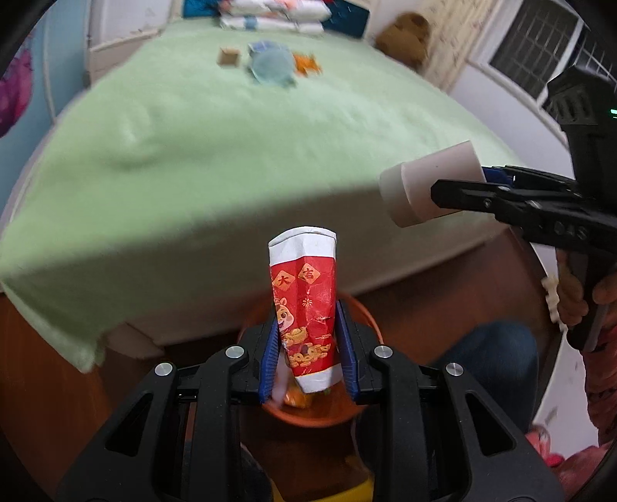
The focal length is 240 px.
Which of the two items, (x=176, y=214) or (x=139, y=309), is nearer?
(x=176, y=214)

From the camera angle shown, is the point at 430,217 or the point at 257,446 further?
the point at 257,446

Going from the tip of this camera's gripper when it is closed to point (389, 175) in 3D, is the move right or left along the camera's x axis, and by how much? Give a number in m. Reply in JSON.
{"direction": "right", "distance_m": 0.059}

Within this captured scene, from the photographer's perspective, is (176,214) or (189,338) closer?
(176,214)

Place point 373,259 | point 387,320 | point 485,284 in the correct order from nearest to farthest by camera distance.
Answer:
1. point 373,259
2. point 387,320
3. point 485,284

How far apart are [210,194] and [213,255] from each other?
5.8 centimetres

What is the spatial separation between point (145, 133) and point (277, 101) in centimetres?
16.0

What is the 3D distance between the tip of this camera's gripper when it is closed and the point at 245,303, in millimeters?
281

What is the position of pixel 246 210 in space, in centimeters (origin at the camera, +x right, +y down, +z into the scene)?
(-5.1, -3.3, 18.2)

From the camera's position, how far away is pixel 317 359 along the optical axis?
0.300 ft

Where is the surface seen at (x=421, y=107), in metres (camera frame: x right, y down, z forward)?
(0.289, -0.376, 0.485)

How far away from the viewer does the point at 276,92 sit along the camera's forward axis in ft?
0.873

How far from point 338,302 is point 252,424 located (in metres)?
0.565

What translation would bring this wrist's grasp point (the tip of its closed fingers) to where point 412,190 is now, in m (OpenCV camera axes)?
(0.069, -0.077, 0.016)

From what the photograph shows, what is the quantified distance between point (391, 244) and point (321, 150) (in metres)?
0.217

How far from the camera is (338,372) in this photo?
94mm

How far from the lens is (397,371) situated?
0.065m

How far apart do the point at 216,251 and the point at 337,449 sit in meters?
0.621

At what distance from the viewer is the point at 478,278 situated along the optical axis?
0.995 meters

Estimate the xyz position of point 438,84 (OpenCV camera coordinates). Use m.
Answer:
(1.191, -1.556, 1.554)

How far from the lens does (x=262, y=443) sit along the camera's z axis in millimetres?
447

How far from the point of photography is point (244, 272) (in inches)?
10.11

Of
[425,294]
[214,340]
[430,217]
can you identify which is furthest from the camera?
[425,294]

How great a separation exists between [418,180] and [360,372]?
12.7cm

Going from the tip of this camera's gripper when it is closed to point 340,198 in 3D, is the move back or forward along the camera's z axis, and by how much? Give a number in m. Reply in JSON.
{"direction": "forward", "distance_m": 0.083}

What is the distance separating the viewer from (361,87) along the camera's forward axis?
0.412 m

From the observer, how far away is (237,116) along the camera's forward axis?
8.36 inches
